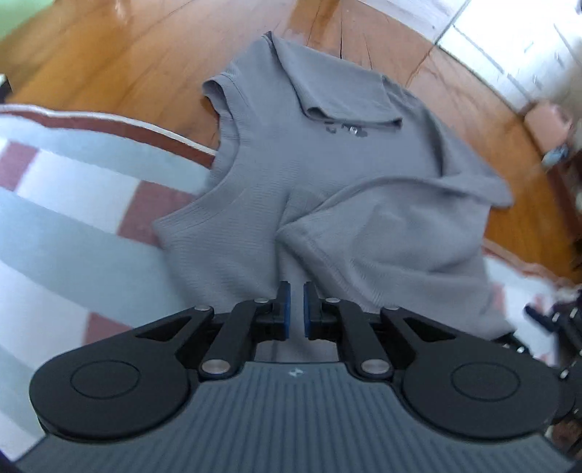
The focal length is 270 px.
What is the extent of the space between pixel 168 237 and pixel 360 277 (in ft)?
0.47

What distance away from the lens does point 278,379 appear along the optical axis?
0.06m

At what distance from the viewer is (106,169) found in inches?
7.51

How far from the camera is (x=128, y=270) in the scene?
0.17 m

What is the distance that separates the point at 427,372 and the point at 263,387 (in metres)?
0.04

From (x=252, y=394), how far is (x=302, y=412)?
0.01 metres

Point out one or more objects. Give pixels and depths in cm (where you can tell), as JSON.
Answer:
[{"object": "pink bag", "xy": [549, 120]}, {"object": "grey short-sleeved shirt", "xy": [309, 164]}, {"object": "striped rug", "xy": [73, 218], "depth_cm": 16.6}]

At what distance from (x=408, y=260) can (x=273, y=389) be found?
0.629 ft

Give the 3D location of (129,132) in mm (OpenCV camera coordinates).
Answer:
(-161, -109, 214)

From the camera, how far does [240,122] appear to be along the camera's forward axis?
255mm

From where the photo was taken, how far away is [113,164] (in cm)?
19.5

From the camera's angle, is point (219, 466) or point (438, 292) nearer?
point (219, 466)

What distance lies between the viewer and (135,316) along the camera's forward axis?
16.2 centimetres

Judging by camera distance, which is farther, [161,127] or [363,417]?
[161,127]

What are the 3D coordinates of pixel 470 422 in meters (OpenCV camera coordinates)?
(0.039, 0.039, 0.040)

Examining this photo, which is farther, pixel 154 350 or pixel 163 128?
pixel 163 128

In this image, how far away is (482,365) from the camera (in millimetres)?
56

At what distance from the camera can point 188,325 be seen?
0.08m
